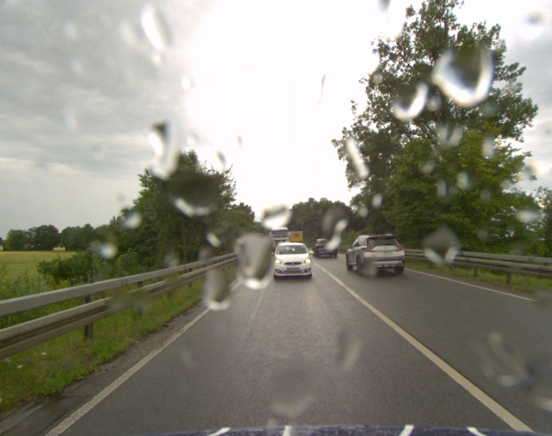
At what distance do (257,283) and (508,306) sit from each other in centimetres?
874

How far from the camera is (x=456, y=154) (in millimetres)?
24312

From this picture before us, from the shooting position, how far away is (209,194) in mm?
29274

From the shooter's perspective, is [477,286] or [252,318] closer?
[252,318]

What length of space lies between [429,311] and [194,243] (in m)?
24.2

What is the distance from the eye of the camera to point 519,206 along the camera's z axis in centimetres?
1936

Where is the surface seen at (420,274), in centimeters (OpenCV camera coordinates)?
(615, 243, 1484)

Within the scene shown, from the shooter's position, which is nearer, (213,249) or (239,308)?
(239,308)

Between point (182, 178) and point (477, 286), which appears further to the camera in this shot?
point (182, 178)

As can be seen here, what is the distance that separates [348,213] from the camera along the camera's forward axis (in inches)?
2769

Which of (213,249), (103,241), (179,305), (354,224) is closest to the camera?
(179,305)

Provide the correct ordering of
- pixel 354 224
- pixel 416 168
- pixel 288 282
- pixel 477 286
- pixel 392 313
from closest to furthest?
pixel 392 313 < pixel 477 286 < pixel 288 282 < pixel 416 168 < pixel 354 224

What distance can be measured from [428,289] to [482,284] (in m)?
2.11

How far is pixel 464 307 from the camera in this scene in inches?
322

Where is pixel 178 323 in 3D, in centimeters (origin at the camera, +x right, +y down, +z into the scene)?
(-210, 228, 760)

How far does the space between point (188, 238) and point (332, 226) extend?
43.3m

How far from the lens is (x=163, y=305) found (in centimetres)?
961

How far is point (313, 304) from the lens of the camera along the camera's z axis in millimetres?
9304

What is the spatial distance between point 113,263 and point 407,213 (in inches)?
886

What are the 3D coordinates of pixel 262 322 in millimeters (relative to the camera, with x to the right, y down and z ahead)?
(-291, 2194, 7341)

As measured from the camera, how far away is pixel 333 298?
32.9 feet

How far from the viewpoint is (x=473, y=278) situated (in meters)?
12.8

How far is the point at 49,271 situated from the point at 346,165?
3641 cm
